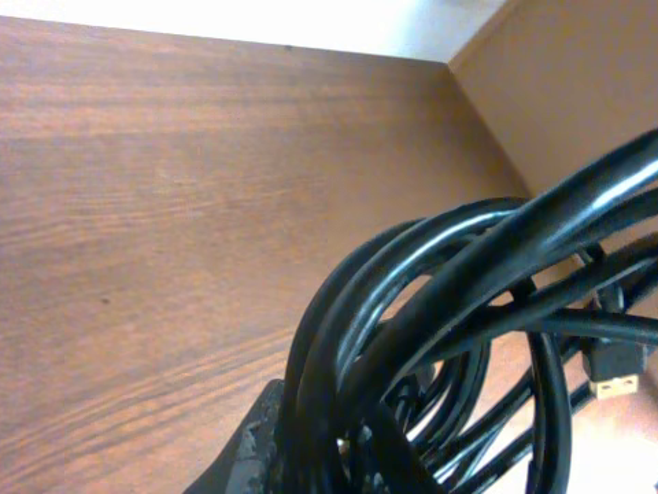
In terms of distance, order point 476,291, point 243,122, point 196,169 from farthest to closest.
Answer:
1. point 243,122
2. point 196,169
3. point 476,291

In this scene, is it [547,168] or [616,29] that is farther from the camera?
[547,168]

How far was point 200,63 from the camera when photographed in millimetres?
545

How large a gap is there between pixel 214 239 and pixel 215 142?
0.126 metres

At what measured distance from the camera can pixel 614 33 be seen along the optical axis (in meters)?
0.743

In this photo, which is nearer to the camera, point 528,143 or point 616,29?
point 616,29

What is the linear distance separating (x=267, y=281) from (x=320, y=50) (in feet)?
1.425

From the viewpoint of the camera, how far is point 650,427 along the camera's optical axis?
707 mm

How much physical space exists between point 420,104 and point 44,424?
0.717 m

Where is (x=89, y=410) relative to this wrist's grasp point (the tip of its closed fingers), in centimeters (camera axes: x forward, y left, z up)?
(21.9, 16.9, -8.3)

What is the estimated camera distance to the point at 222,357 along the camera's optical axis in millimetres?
385

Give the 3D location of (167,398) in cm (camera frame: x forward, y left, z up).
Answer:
(34.6, 12.6, -11.8)

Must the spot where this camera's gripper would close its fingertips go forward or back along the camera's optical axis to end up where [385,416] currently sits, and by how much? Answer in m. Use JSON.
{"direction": "back", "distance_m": 0.020}

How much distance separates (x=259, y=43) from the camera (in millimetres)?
628

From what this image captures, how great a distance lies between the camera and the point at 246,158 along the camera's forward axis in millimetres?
511

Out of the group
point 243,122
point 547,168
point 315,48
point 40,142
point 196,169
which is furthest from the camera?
point 547,168

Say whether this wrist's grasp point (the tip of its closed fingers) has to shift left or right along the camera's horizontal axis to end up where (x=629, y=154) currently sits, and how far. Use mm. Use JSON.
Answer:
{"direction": "right", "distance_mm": 52}

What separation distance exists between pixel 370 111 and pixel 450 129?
0.640ft

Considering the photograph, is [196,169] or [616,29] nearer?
[196,169]

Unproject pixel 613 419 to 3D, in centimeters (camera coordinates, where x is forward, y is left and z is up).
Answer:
(66.5, -42.9, -26.0)

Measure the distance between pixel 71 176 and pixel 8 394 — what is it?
187 mm

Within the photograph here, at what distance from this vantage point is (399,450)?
0.212ft

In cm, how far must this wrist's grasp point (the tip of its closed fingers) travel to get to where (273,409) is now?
2.0

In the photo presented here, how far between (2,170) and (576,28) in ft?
2.902

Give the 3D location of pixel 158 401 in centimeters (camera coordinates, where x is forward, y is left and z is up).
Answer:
(34.1, 13.2, -11.9)

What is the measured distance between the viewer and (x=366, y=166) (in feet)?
2.045

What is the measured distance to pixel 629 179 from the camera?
7.3 centimetres
